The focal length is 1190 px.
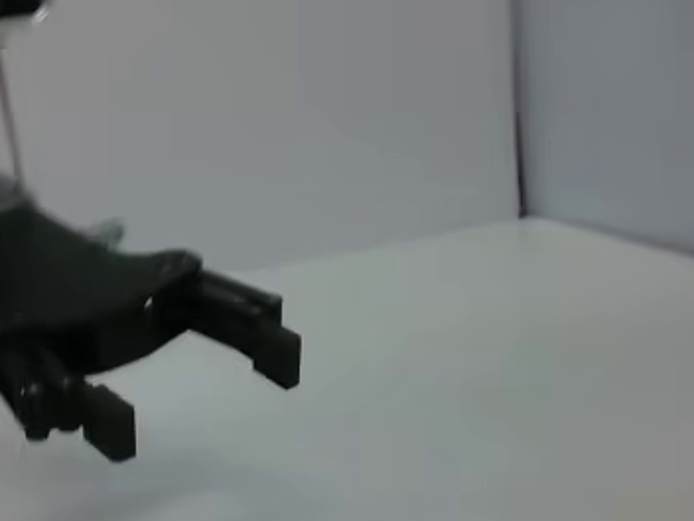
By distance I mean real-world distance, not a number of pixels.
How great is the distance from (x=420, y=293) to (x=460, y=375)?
17.5cm

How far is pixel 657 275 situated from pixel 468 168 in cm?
22.0

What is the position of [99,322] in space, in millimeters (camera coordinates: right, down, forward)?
(-88, 22, 422)

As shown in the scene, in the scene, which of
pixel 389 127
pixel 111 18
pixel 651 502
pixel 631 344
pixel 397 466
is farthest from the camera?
pixel 389 127

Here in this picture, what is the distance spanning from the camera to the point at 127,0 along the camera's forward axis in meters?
0.827

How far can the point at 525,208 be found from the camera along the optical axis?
0.992 meters

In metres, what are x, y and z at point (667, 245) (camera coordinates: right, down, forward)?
(0.222, -0.010, 0.842)

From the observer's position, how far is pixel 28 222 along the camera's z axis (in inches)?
18.55

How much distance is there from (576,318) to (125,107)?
0.349 meters

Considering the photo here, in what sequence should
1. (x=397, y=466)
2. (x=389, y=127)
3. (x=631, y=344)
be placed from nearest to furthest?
(x=397, y=466) < (x=631, y=344) < (x=389, y=127)

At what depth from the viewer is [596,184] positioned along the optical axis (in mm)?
902

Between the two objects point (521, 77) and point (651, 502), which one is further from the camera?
point (521, 77)

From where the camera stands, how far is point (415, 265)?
0.878 m

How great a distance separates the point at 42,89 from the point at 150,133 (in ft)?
0.264

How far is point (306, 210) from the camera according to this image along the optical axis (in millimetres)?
914

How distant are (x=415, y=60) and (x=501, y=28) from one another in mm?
77

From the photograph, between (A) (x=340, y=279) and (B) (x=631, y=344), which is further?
(A) (x=340, y=279)

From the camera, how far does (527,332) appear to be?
0.695 meters

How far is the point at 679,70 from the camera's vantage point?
0.797 metres

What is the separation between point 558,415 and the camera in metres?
0.567

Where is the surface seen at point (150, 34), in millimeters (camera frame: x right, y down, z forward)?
(-136, -156, 838)

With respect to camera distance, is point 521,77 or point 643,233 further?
point 521,77

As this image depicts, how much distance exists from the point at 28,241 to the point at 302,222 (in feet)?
1.522
